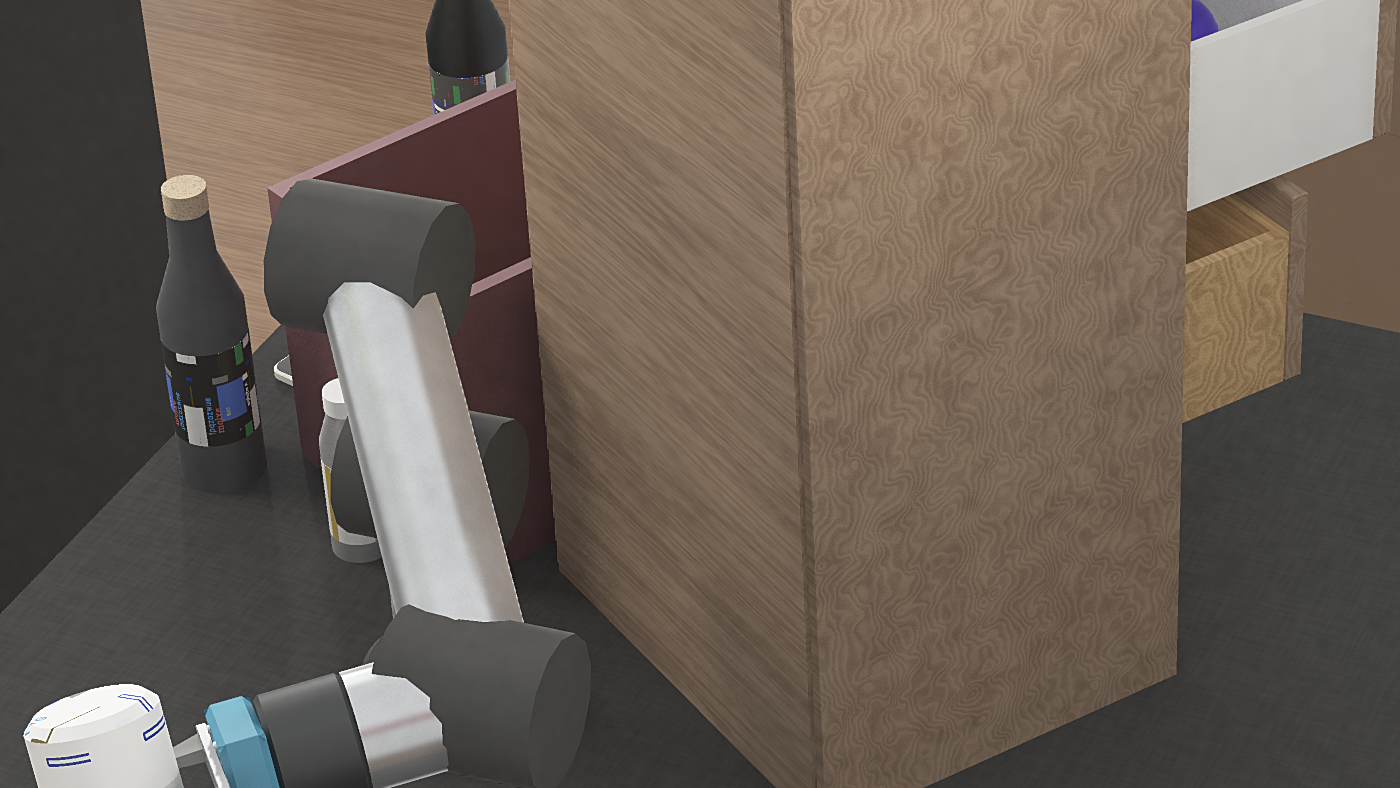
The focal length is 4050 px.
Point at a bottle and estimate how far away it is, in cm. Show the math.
Location: (207, 351)
Endpoints: (161, 340), (248, 327)
Span in pixels = sqrt((248 - 161)^2 + (340 - 327)^2) = 88 px
True span ≈ 5.9 cm
Distance = focal length * true span / span in pixels = 4050 * 5.9 / 88 = 271.5 cm
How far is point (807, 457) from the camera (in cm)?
232.1
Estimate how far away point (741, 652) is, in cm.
248.9
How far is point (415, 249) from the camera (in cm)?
230.0
